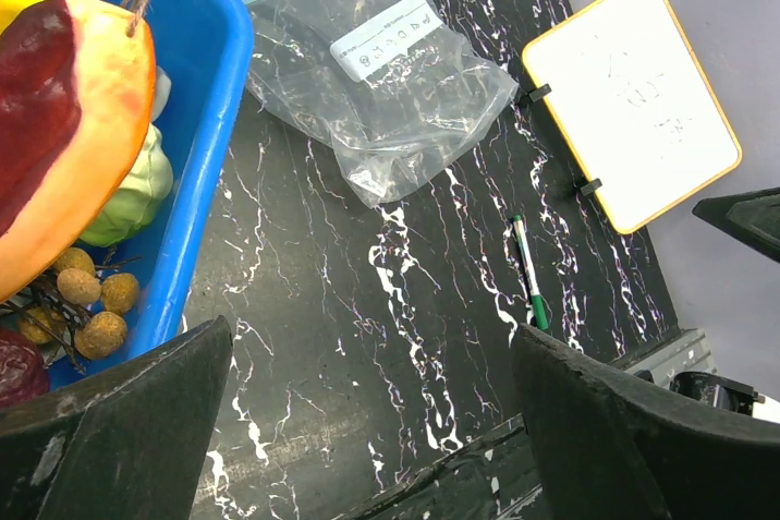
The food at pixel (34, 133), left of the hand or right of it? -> Left.
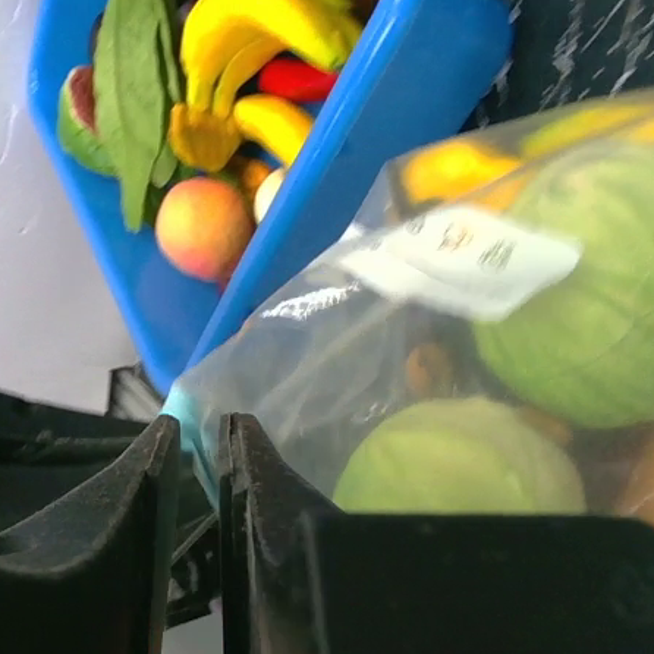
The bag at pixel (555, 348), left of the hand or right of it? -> Right.
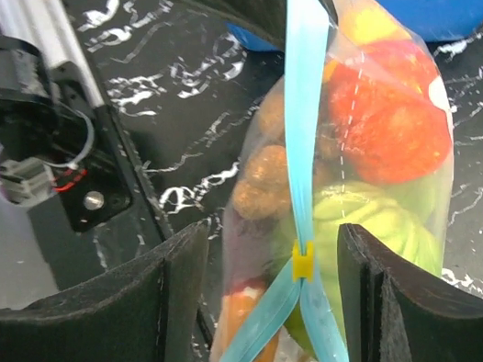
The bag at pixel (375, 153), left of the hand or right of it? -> Right.
